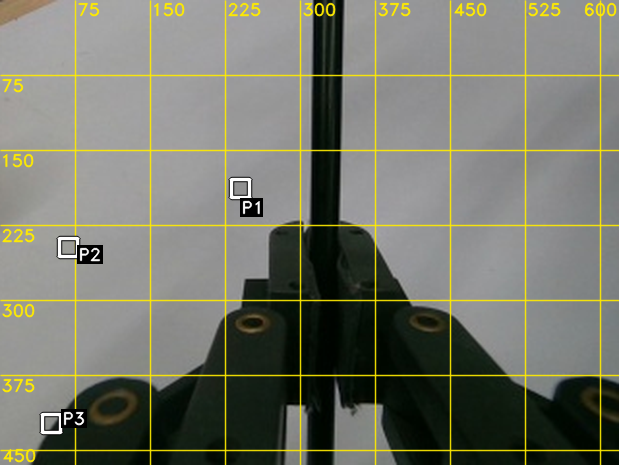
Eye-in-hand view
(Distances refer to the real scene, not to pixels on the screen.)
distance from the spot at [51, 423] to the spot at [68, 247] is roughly 0.08 m
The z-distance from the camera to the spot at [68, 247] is 0.20 m.
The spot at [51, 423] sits 0.15 m from the camera.
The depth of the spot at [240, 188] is 0.21 m.
